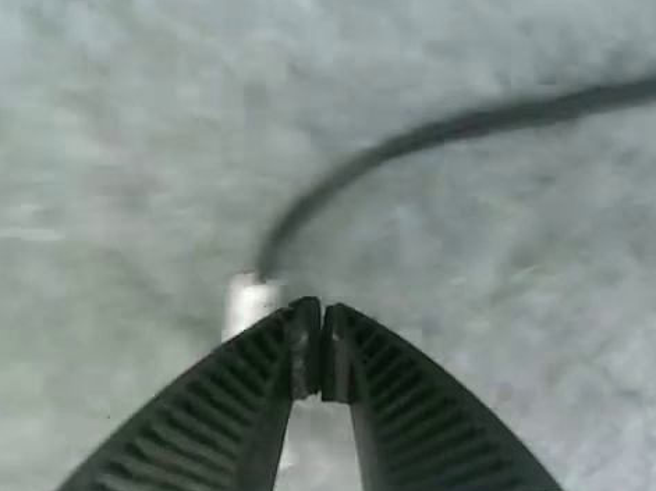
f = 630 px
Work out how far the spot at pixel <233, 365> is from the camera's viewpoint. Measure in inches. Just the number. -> 4
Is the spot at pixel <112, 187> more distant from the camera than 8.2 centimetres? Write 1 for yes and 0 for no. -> 1
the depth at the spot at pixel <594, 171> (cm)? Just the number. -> 11
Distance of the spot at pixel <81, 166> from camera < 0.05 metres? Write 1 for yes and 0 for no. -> 0
